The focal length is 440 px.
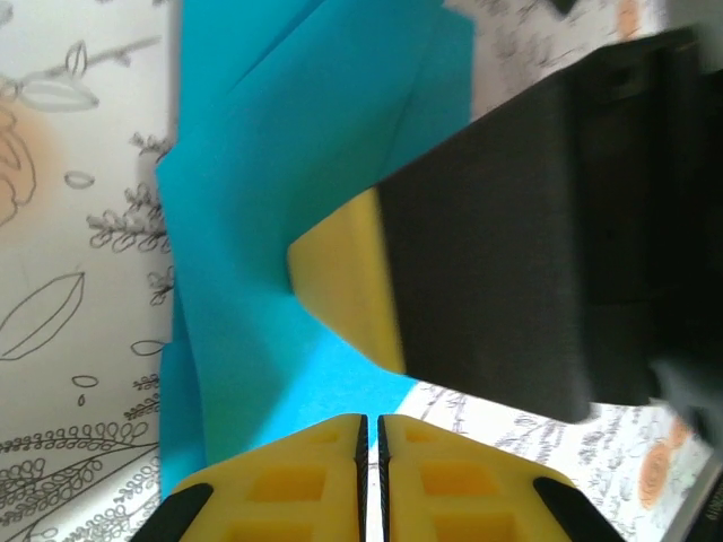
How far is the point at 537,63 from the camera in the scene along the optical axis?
0.164m

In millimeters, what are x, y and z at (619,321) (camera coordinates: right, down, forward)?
(46, 9, 78)

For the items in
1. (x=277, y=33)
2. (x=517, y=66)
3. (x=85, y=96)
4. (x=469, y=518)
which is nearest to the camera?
(x=469, y=518)

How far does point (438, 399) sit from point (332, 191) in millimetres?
79

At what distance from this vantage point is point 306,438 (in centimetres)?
7.7

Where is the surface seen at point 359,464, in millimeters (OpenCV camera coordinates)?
(-1, 30, 69)

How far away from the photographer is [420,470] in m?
0.068

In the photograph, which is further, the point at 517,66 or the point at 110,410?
the point at 517,66

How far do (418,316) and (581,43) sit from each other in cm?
16.4

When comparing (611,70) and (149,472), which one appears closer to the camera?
(611,70)

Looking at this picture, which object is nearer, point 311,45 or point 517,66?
point 311,45

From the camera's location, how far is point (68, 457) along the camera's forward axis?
89 millimetres

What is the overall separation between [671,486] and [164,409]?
12.45 inches

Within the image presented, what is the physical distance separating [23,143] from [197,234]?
1.37 inches

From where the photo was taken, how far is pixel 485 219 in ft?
0.237

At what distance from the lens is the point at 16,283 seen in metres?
0.082

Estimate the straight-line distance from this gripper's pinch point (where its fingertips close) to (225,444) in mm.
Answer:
39

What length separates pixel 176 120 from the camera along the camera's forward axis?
9.5 cm

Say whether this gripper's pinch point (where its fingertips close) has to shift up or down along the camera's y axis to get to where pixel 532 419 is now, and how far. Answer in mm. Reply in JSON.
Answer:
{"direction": "down", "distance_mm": 27}

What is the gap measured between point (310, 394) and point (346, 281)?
4.6 centimetres

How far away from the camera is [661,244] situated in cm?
7.5

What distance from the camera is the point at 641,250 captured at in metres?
0.076

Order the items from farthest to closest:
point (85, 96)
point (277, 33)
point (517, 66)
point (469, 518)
point (517, 66)
point (277, 33)
point (85, 96)
point (469, 518)

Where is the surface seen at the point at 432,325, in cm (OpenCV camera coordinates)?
(1.2, 1.0, 7.9)

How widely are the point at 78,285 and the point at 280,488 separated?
0.187 feet

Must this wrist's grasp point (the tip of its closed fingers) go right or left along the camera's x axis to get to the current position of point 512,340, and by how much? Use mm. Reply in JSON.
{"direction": "right", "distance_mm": 23}

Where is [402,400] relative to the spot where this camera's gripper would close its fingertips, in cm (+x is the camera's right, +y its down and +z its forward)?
(1.0, 0.6, 4.6)
